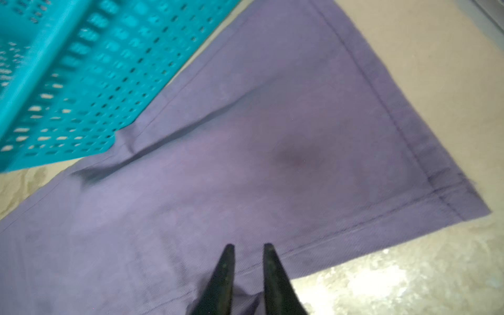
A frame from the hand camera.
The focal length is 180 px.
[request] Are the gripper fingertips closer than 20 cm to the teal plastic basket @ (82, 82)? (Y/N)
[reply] Y
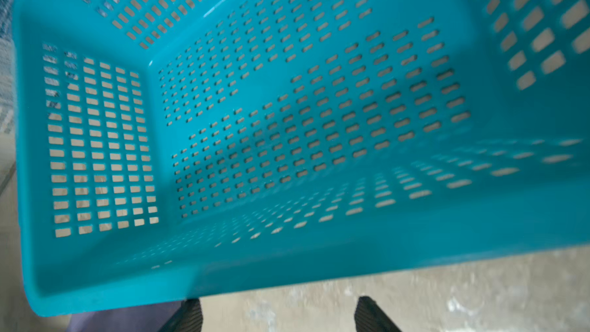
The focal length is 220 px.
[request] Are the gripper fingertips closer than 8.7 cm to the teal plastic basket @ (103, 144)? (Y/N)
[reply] N
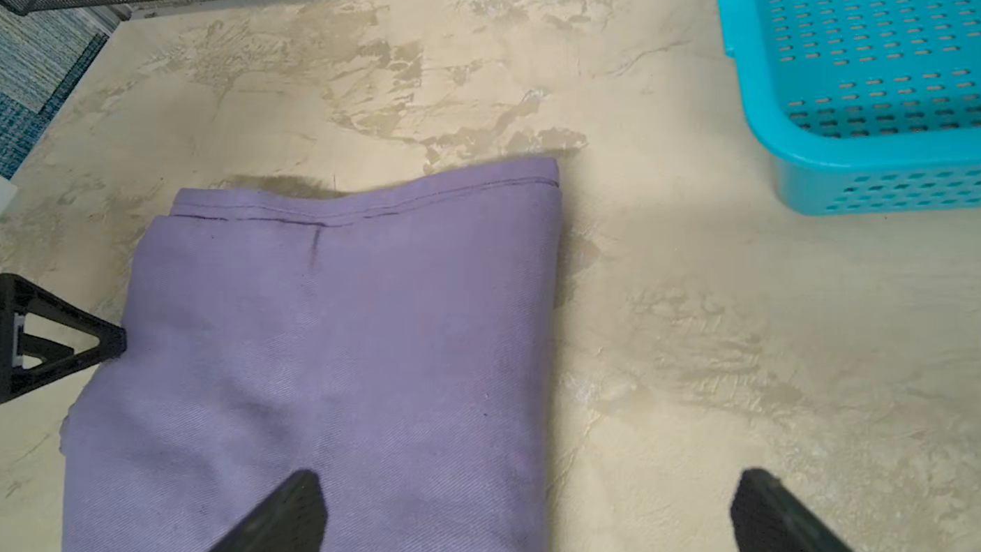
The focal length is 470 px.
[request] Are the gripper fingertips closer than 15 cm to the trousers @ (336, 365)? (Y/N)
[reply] N
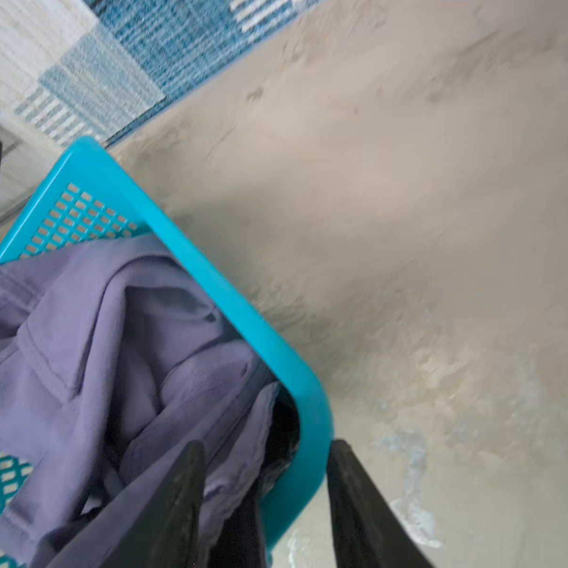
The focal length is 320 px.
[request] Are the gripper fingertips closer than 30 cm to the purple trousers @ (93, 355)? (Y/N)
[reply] Y
